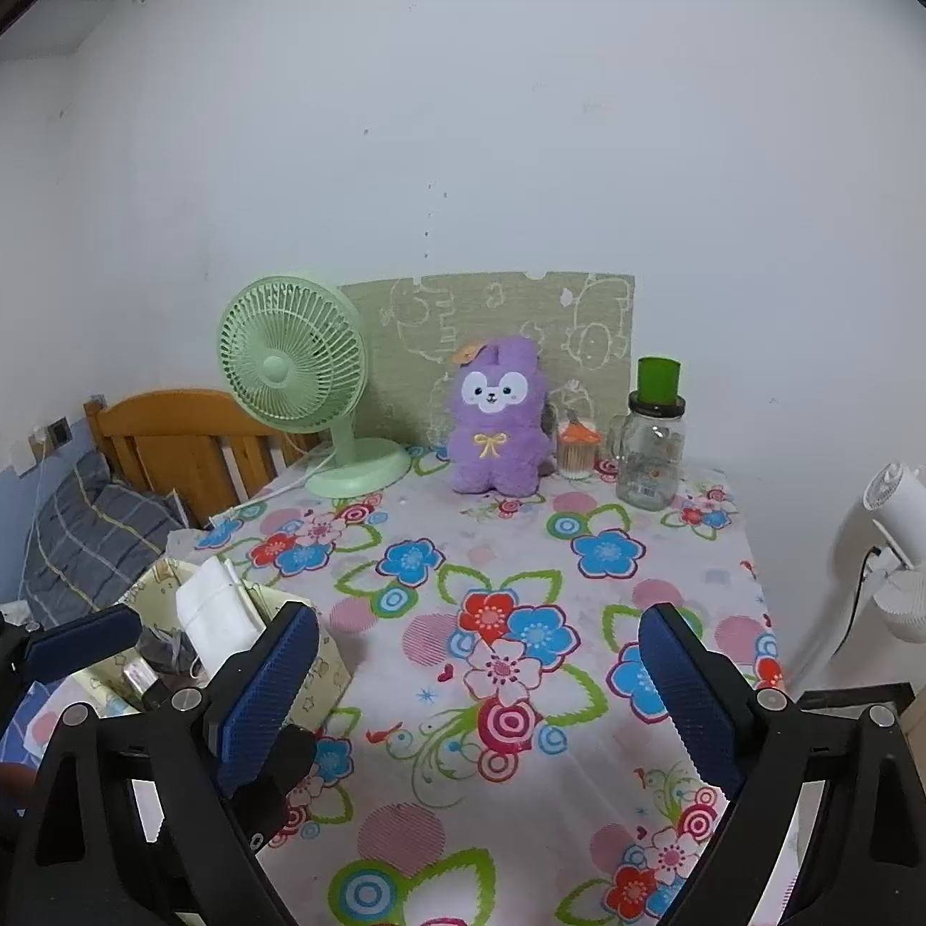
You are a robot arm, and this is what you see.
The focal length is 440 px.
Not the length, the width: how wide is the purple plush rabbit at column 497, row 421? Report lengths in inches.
4.8
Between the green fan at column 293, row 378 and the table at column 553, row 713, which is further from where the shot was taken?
green fan
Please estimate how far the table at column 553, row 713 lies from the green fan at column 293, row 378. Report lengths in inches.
17.9
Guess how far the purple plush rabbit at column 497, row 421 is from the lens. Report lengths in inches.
22.4
